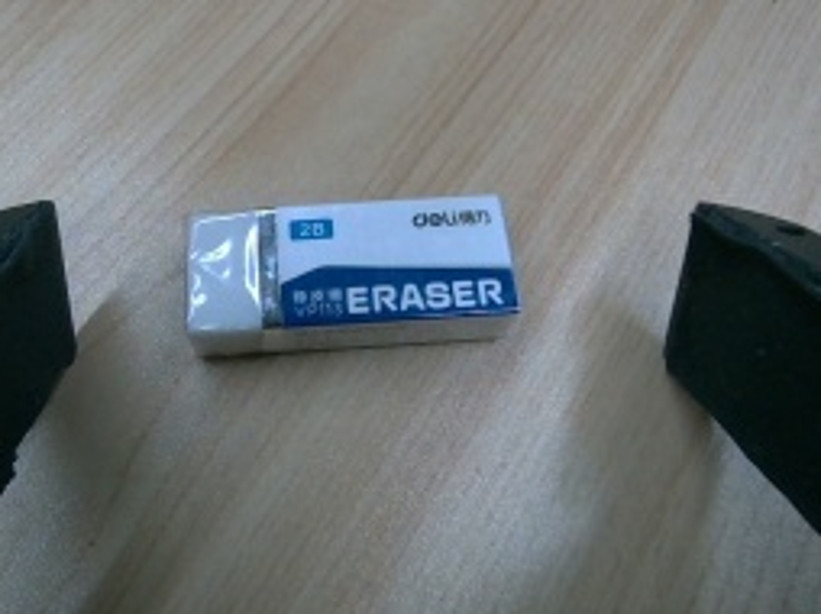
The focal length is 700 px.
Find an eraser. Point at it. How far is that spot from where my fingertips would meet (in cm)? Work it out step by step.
Where the fingertips would meet: at (382, 271), depth: about 11.2 cm
Eraser: at (350, 273), depth: about 9.1 cm
Forward = object depth - fingertip depth = 9.1 - 11.2 = -2.1 cm
Right of the fingertips: about -0.6 cm
Down from the fingertips: about 0.0 cm
Total distance = sqrt(forward^2 + right^2 + down^2) = sqrt((-2.1)^2 + (-0.6)^2 + 0.0^2) = 2.2 cm
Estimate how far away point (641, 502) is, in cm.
9.1
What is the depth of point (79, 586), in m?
0.086
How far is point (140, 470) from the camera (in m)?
0.092
